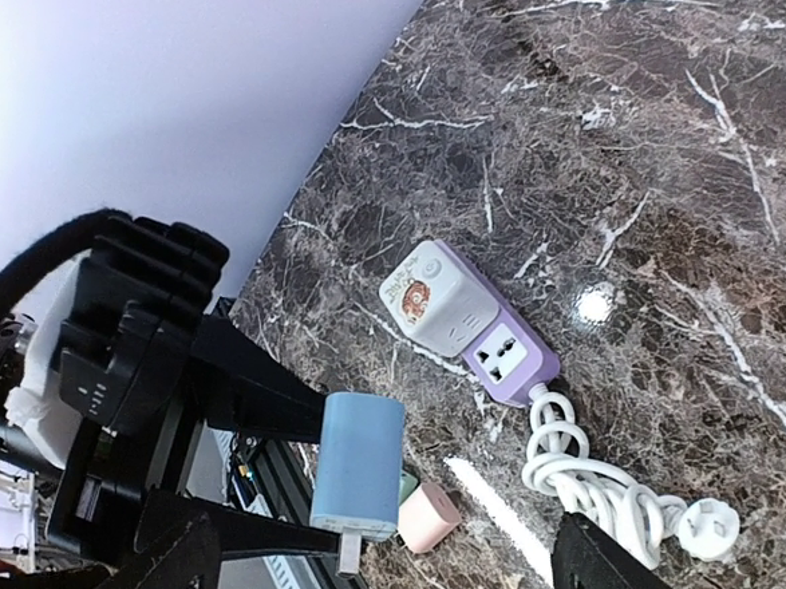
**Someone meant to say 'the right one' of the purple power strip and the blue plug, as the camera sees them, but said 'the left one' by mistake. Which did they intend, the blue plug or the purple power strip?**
The purple power strip.

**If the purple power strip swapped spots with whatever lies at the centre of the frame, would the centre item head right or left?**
Right.

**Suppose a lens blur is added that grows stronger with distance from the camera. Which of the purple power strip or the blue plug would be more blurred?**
The purple power strip.

